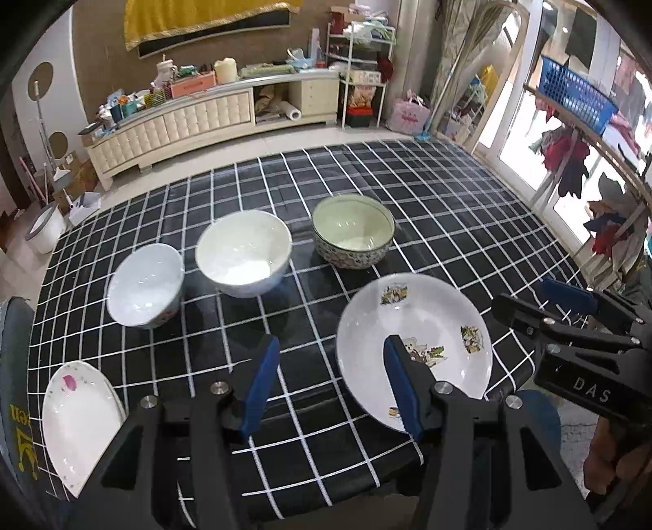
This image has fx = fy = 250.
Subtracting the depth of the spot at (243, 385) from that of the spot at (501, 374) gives 16.0 cm.
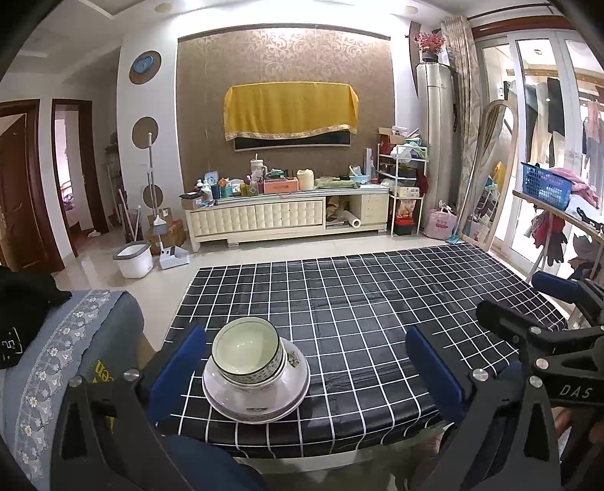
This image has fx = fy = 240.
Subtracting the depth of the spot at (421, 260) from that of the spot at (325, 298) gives -15.5 cm.
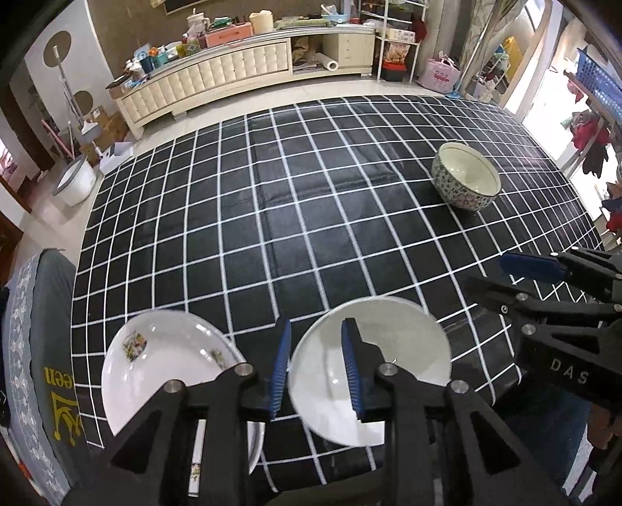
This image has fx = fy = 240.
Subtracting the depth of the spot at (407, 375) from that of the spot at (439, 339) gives 7.2 cm.
